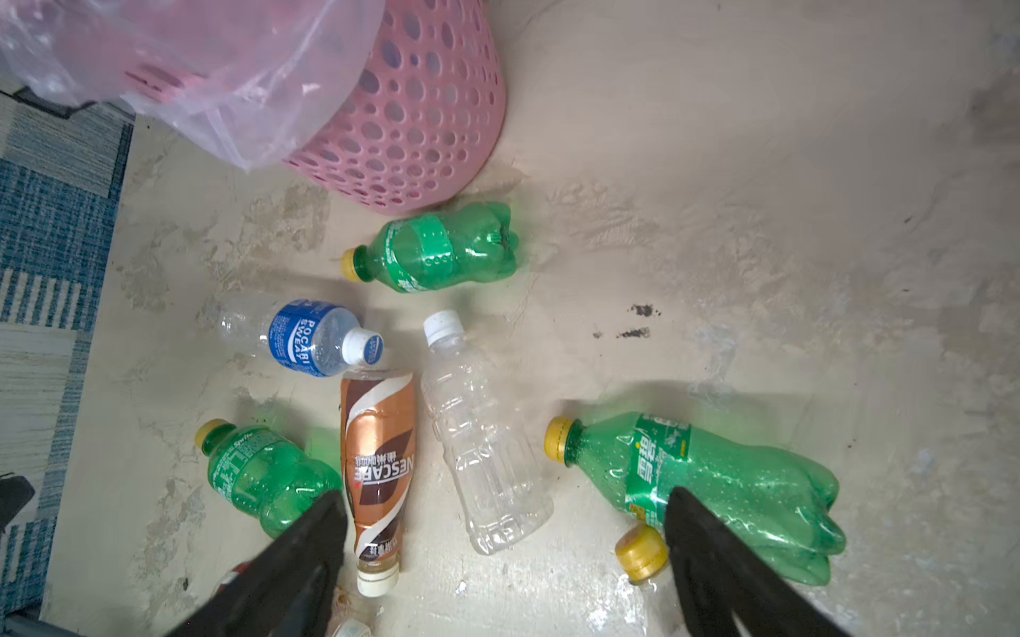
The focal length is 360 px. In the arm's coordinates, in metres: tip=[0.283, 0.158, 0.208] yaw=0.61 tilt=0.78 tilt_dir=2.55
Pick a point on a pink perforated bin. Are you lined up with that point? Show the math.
Pink perforated bin: at (405, 142)
Where the gripper would land, going straight down: (580, 453)
Error right in the image ≈ -0.104 m
Error up in the image ≈ 0.202 m
Image right, in the arm's axes = (cos(yaw), sin(yaw)) = (cos(0.61), sin(0.61)) = (0.820, 0.573)
Image up, in the arm's axes = (-sin(yaw), cos(yaw)) = (-0.573, 0.820)
Move = error right × image right + error up × image up = -0.104 × (0.820, 0.573) + 0.202 × (-0.573, 0.820) = (-0.201, 0.106) m
New position = tip + move = (0.283, 0.158) + (-0.201, 0.106) = (0.082, 0.264) m
Distance to move = √((-0.201)² + 0.106²) = 0.227 m
Lined up (within 0.02 m)? 0.227 ≥ 0.02, so no
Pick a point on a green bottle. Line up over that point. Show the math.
Green bottle: at (770, 492)
Where the gripper would land, going straight down: (580, 453)
Error right in the image ≈ 0.098 m
Error up in the image ≈ -0.012 m
Image right, in the arm's axes = (cos(yaw), sin(yaw)) = (cos(0.61), sin(0.61)) = (0.820, 0.573)
Image up, in the arm's axes = (-sin(yaw), cos(yaw)) = (-0.573, 0.820)
Move = error right × image right + error up × image up = 0.098 × (0.820, 0.573) + (-0.012) × (-0.573, 0.820) = (0.087, 0.046) m
New position = tip + move = (0.283, 0.158) + (0.087, 0.046) = (0.370, 0.204) m
Distance to move = √(0.087² + 0.046²) = 0.098 m
Lined up to begin with (within 0.02 m)? 0.098 ≥ 0.02, so no
